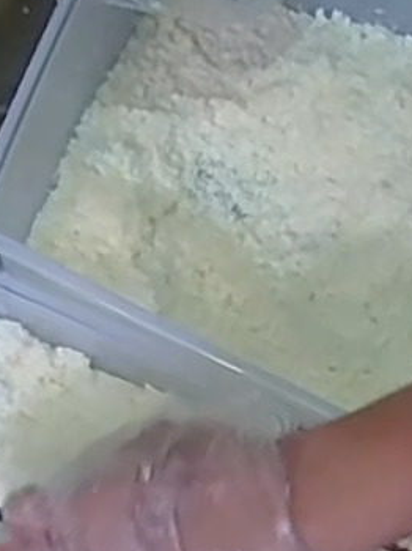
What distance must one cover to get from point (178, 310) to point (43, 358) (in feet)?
0.300

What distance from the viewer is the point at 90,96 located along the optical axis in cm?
63.3

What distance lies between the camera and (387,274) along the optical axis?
555 millimetres

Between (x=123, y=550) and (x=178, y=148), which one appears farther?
(x=178, y=148)

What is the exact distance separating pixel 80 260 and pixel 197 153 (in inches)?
4.36

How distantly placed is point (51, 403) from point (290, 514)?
0.272 metres

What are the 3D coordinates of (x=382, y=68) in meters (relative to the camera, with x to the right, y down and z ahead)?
(0.118, -0.135, 0.624)

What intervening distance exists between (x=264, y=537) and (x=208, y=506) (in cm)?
2.4

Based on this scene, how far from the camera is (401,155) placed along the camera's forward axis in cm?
59.4

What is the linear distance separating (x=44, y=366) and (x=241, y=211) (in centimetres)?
16.2

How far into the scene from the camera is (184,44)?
0.646 metres

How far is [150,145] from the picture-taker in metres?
0.611

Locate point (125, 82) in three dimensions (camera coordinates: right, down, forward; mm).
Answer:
(-53, -126, 639)

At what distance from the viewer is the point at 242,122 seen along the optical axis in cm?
62.6

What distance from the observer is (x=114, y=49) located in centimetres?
64.6

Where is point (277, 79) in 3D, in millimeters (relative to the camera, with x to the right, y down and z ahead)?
(48, -128, 630)

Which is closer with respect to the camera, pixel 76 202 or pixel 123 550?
pixel 123 550

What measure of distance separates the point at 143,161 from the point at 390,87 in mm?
168

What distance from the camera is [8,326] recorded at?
0.577m

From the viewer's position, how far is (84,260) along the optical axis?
581 millimetres
